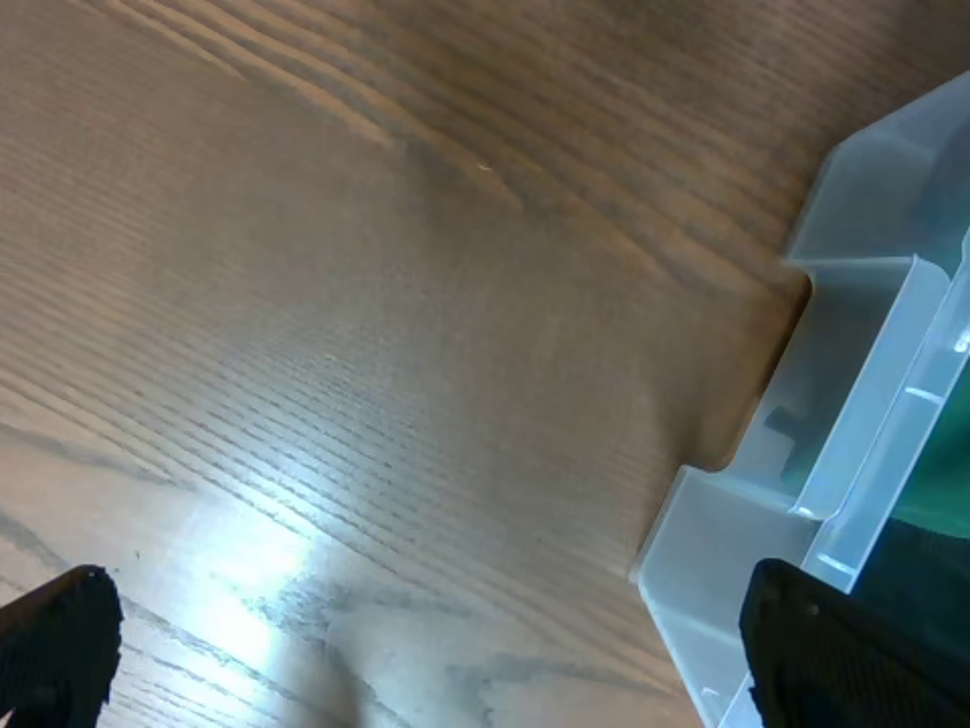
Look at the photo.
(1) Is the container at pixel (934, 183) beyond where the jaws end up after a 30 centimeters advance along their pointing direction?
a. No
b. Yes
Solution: a
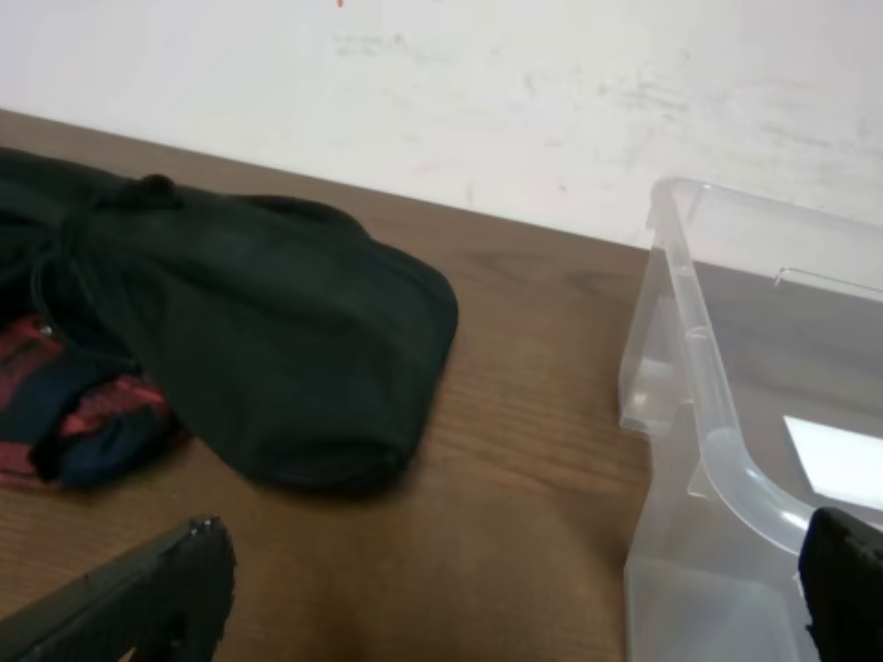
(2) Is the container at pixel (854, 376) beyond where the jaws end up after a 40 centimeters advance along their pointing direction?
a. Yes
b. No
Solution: b
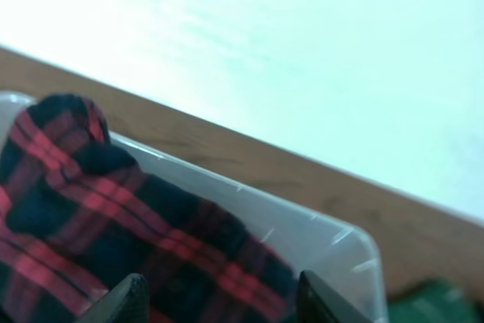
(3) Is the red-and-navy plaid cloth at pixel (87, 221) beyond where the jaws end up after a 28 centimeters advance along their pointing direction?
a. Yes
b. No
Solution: b
